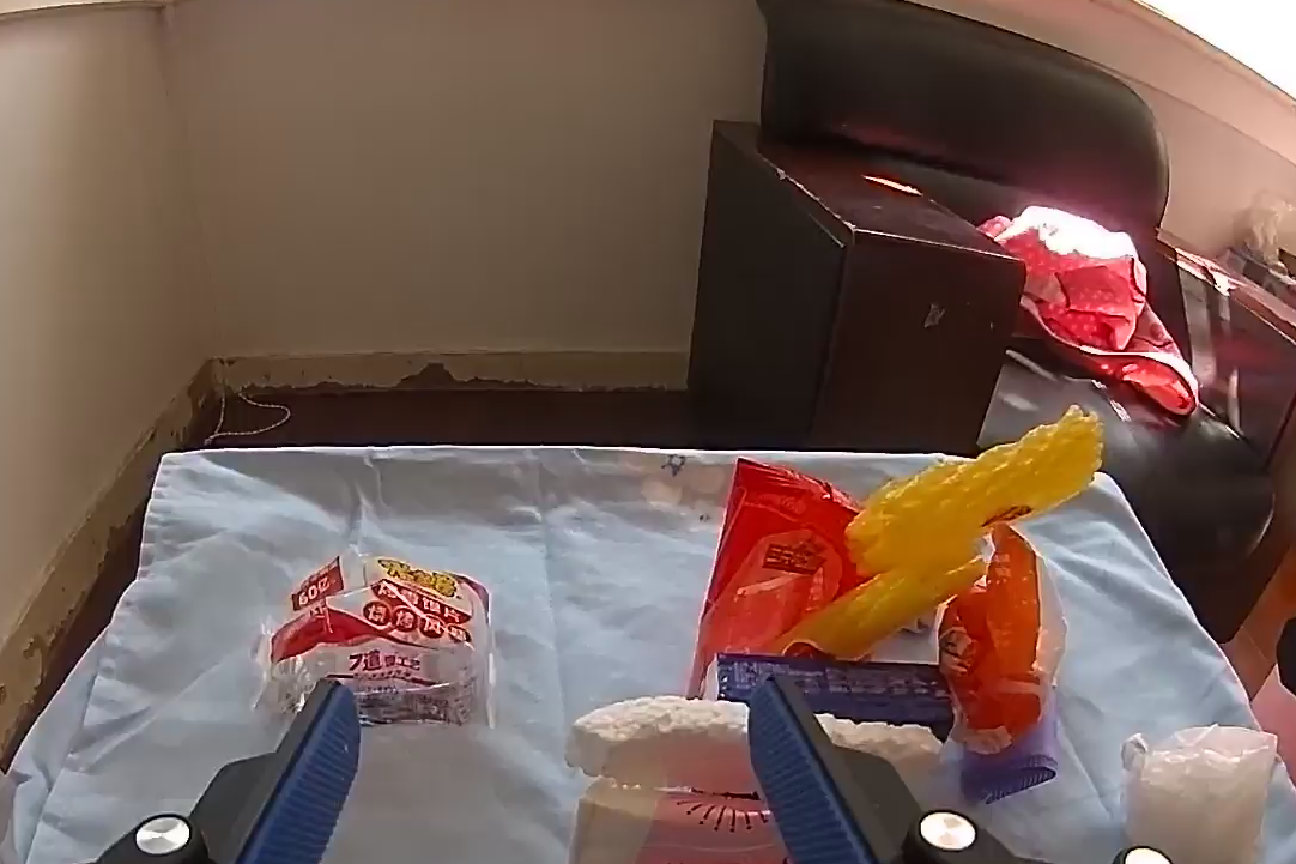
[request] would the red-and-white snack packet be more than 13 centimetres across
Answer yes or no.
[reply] no
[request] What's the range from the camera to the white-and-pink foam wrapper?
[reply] roughly 16.8 centimetres
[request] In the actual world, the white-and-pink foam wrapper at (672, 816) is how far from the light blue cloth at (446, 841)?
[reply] roughly 7.9 centimetres
